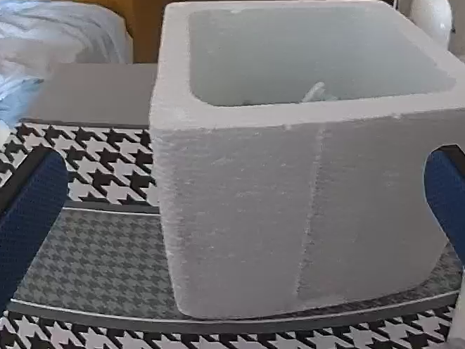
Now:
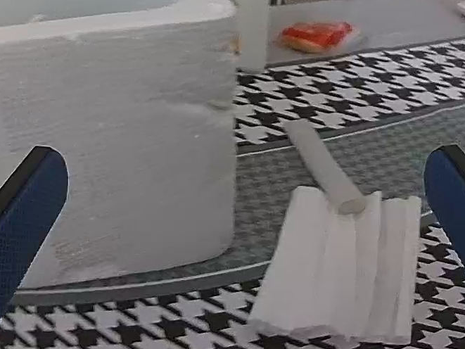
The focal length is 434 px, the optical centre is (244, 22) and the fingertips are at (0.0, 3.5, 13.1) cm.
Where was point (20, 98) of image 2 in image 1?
[334, 165]
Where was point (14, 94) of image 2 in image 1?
[332, 162]
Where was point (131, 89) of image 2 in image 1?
[419, 157]
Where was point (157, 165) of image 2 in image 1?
[412, 214]
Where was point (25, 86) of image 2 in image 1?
[343, 156]
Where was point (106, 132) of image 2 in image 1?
[387, 191]
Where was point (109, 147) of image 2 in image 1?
[381, 202]
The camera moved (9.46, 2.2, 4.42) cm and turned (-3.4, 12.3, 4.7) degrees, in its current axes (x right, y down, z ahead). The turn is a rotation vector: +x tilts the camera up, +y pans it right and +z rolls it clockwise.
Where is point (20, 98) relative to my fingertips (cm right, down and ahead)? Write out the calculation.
Same point in image 1: (334, 165)
Lens distortion: too large to triangulate
Depth by eye ~ 15.3 cm
Right of the camera ~ -8.9 cm
Down from the camera ~ 3.0 cm
Offset = (right, down, depth) - fingertips = (-8.9, 3.0, 15.3) - (0.0, 3.5, 13.1) = (-8.9, -0.5, 2.2) cm
If I closed now, would that point be between the fingertips? no
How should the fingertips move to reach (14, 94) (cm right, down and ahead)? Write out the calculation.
Same point in image 1: (332, 162)
Lens distortion: too large to triangulate
Depth by eye ~ 15.2 cm
Right of the camera ~ -9.1 cm
Down from the camera ~ 2.9 cm
Offset = (right, down, depth) - fingertips = (-9.1, 2.9, 15.2) - (0.0, 3.5, 13.1) = (-9.1, -0.6, 2.1) cm
If I closed now, would that point be between the fingertips? no
